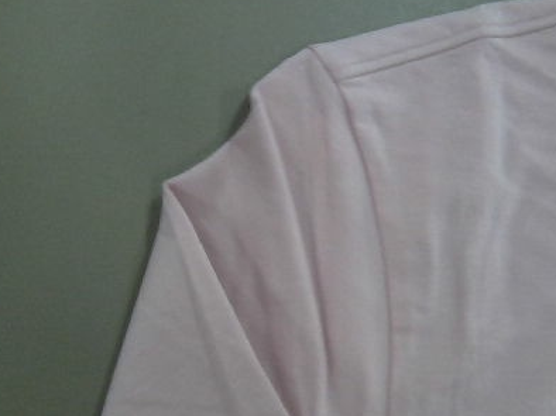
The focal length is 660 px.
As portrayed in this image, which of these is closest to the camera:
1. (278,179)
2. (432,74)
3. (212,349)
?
(212,349)

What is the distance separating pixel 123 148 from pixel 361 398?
109 millimetres

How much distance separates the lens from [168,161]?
0.703 ft

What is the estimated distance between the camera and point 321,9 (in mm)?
241

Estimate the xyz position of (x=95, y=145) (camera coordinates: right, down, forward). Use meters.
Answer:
(-0.057, -0.019, 0.212)

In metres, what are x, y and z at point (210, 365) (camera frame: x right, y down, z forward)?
(-0.020, 0.048, 0.198)

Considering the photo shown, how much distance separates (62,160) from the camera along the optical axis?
0.208 meters

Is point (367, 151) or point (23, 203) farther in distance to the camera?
point (367, 151)

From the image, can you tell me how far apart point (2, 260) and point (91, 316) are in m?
0.030

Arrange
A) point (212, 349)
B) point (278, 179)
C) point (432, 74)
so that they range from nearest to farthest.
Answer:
1. point (212, 349)
2. point (278, 179)
3. point (432, 74)

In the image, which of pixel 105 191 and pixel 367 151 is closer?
pixel 105 191

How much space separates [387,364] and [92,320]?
3.63 inches

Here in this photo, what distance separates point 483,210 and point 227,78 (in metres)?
0.100

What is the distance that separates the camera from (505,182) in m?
0.235

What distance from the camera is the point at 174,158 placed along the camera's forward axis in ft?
0.706

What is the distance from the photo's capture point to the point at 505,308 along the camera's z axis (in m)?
0.220

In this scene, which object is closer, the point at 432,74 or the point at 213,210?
the point at 213,210

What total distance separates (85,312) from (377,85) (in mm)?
126

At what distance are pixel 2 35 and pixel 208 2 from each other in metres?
0.067

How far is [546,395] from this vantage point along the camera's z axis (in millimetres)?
214

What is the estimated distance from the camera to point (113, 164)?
211mm

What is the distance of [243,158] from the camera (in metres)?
0.219

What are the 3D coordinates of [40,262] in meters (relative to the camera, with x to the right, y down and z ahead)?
(-0.070, 0.016, 0.198)
